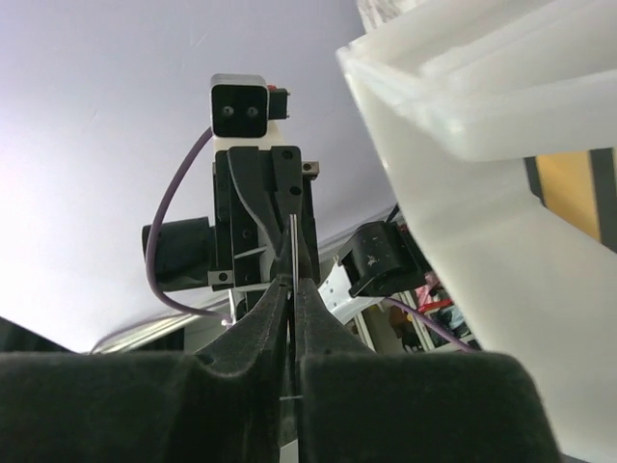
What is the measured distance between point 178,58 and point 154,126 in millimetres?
115

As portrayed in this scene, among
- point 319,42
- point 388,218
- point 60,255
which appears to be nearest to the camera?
point 388,218

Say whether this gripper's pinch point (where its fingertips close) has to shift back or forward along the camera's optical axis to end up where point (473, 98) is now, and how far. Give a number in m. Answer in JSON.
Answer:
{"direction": "back", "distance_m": 0.082}

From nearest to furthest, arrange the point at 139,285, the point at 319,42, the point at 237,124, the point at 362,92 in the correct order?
the point at 362,92 → the point at 237,124 → the point at 319,42 → the point at 139,285

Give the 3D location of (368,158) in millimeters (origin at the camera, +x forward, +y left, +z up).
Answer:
(729, -110, 146)

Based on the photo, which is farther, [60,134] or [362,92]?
[60,134]

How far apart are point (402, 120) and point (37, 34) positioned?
0.504m

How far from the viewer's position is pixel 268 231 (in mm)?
213

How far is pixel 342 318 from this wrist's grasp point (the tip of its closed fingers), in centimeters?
38.6

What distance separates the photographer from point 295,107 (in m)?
0.613

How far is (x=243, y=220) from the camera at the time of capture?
0.261 metres

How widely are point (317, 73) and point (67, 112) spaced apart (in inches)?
14.51

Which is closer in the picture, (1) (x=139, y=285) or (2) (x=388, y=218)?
(2) (x=388, y=218)

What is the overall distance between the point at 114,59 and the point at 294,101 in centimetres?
26.0

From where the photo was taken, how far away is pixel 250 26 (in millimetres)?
509

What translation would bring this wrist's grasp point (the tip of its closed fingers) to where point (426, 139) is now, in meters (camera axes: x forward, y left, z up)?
(0.054, -0.068, 0.071)

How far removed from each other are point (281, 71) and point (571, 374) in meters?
0.543

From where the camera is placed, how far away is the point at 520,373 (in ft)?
0.113

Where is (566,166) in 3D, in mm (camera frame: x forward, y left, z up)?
(156, -107, 28)

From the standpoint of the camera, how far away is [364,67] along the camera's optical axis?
0.132m

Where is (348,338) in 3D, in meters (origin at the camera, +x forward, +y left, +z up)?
(0.084, -0.008, -0.023)

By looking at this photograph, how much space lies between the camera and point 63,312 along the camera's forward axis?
0.837 metres

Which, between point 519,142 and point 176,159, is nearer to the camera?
point 519,142

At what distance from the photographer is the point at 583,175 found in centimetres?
14.7

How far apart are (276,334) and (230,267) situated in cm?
19.0

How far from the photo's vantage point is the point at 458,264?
0.627 feet

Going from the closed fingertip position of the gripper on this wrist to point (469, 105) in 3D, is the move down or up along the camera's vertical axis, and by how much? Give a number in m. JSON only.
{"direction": "up", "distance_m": 0.042}
